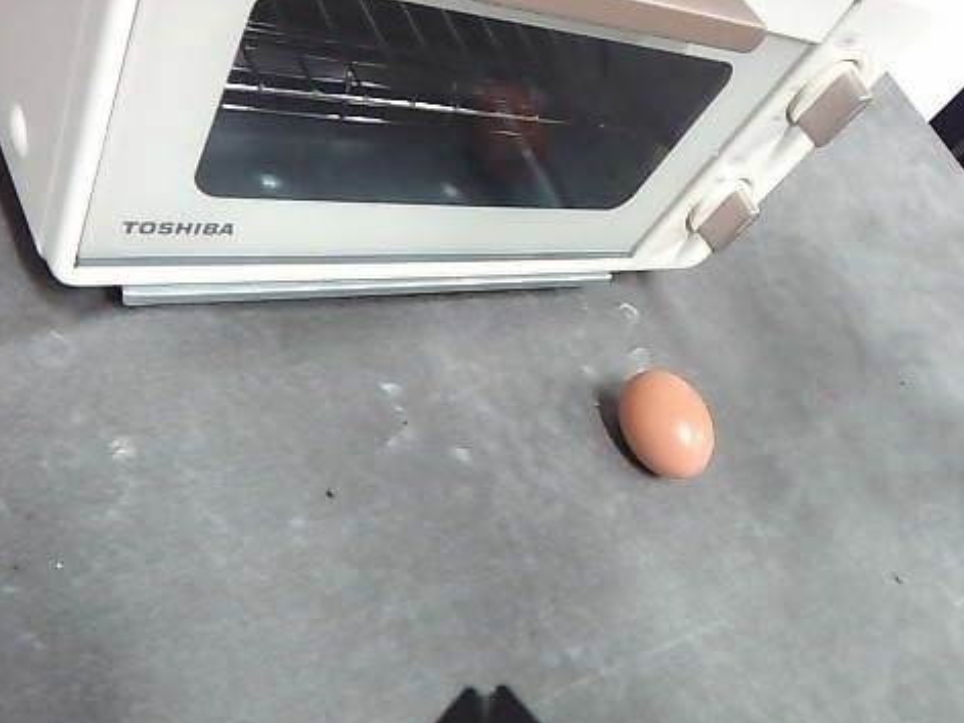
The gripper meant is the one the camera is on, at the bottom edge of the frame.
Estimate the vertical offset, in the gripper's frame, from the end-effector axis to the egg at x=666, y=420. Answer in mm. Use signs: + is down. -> 61
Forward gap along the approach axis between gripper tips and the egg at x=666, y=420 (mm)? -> 346
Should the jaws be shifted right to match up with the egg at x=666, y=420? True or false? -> True
